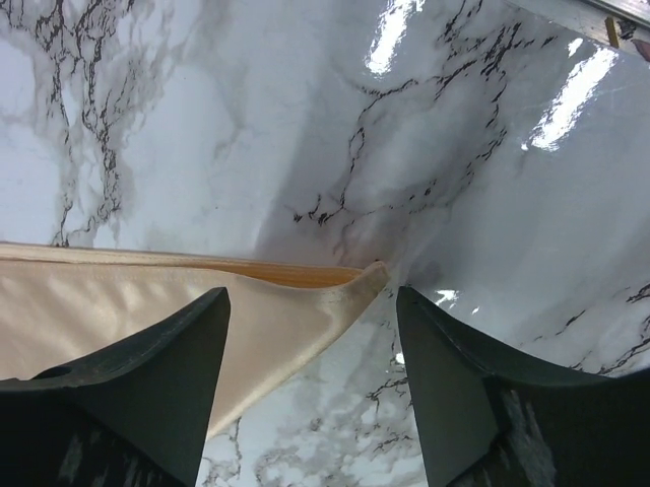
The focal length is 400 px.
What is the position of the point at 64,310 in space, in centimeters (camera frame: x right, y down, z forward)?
(-14.3, 3.5, 21.4)

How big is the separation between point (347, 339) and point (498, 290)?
65mm

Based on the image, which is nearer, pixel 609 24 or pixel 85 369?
pixel 85 369

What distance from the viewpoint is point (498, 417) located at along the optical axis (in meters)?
0.062

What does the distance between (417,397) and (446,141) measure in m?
0.080

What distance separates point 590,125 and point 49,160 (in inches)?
8.17

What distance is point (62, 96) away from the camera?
157mm

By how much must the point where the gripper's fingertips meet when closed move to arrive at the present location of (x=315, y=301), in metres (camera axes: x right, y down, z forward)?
(0.001, 0.003, 0.009)

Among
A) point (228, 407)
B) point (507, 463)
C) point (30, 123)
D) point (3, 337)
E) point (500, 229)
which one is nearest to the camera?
point (507, 463)

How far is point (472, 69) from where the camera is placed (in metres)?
0.118

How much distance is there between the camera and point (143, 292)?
0.631ft

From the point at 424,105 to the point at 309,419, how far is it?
0.158m

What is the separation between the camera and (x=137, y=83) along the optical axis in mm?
147

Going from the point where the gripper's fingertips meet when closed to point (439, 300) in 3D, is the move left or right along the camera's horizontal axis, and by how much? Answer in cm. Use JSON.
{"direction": "right", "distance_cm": 4.9}

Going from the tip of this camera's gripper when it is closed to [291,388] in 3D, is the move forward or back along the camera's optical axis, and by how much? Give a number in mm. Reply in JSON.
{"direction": "forward", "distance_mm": 46}

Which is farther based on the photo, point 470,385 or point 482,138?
point 482,138

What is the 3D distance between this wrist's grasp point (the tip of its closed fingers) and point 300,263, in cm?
1.9

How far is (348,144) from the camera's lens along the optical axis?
0.137 metres

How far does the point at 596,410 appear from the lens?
0.145 feet

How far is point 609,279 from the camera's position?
5.27 inches

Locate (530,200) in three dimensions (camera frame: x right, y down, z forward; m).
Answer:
(0.066, -0.015, 0.129)

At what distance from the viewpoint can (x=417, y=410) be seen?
118 millimetres

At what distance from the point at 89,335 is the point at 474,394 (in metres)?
0.216

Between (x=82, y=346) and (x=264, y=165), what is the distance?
0.535 feet

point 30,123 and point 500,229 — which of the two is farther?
point 30,123

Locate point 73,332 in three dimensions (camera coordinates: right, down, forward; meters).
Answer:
(-0.142, 0.048, 0.220)

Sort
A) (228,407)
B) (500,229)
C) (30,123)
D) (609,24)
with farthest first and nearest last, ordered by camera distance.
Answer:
(228,407) > (30,123) > (500,229) > (609,24)
